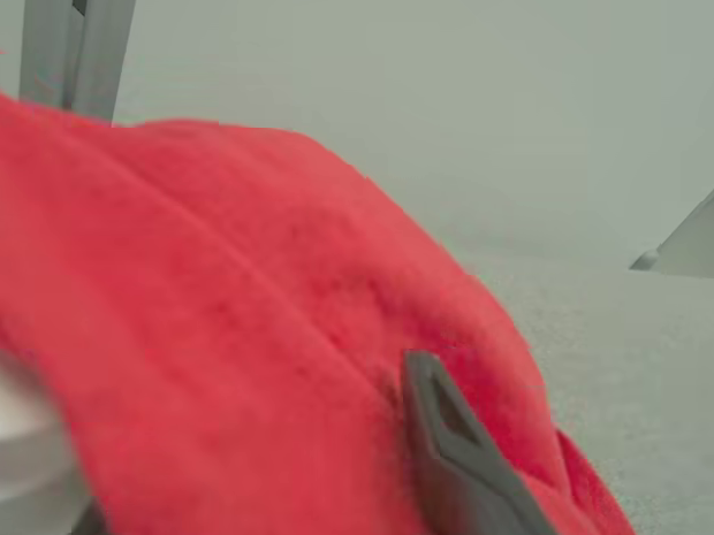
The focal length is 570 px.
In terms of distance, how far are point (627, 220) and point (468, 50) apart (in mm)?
471

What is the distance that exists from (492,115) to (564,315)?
38.2 cm

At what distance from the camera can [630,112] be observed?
2.637ft

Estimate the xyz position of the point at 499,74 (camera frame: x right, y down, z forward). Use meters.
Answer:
(0.154, -0.211, 0.688)

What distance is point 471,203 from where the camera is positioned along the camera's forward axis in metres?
0.813

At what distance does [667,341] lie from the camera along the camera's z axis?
42.7 cm

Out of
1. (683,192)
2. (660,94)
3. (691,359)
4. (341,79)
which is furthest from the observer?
(683,192)

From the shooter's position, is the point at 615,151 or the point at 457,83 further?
the point at 615,151

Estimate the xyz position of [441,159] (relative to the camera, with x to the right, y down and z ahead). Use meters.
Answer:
(0.102, -0.131, 0.746)

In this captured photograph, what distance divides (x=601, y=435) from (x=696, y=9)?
62.5 cm

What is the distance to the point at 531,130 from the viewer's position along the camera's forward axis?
75.9 cm

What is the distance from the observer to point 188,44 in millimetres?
544

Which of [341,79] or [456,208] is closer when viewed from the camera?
[341,79]

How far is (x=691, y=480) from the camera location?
30.3 cm

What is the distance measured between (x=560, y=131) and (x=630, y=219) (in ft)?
0.905

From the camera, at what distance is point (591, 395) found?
0.330 m

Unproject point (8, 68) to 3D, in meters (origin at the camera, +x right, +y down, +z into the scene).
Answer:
(-0.298, -0.172, 0.484)

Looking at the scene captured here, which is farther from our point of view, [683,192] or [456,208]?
[683,192]

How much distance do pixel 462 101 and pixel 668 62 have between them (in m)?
0.274

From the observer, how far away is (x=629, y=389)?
355mm

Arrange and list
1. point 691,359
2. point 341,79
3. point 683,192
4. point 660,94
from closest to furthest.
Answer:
point 691,359
point 341,79
point 660,94
point 683,192

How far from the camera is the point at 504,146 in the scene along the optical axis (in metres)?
0.763

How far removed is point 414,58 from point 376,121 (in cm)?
7.4
